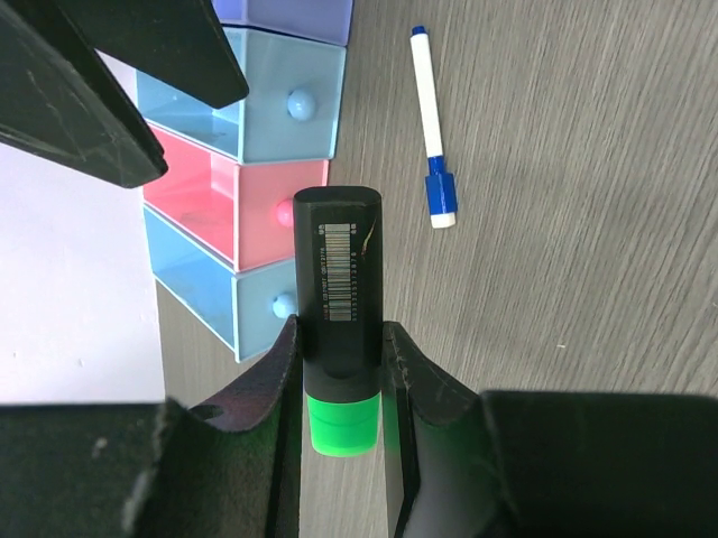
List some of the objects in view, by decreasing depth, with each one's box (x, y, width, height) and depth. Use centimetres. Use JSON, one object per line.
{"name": "blue plastic drawer", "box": [145, 207, 151, 155], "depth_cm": 31.6}
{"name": "pink plastic drawer", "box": [144, 126, 185, 146], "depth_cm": 28.1}
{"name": "blue plastic drawer", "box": [137, 28, 209, 137], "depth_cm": 27.1}
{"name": "white and blue marker", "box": [411, 26, 47, 203], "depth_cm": 24.8}

